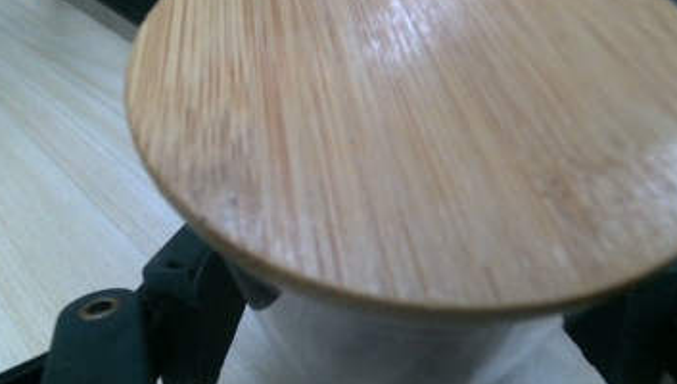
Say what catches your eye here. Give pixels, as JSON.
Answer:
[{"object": "round bamboo lid", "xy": [428, 121]}]

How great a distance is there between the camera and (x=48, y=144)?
0.173m

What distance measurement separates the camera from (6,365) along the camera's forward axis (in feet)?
0.400

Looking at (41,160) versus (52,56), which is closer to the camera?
(41,160)

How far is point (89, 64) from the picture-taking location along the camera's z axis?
0.203m

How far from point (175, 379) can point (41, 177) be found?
0.132m

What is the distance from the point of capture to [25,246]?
145 millimetres

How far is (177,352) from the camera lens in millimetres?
70

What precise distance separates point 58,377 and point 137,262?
0.094 metres

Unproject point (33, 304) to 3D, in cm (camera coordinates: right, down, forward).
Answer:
(-9.5, 3.5, 13.2)

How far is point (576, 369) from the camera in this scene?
115mm

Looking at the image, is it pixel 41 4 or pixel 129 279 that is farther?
pixel 41 4

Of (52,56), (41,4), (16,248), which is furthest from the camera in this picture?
(41,4)

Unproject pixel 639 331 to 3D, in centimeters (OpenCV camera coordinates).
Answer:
(4.8, 2.2, 6.5)

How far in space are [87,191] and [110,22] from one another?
4.49 inches

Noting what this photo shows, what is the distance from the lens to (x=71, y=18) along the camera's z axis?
22.7 cm

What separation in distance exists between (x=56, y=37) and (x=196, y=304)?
0.707 feet

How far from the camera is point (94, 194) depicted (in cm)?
15.7
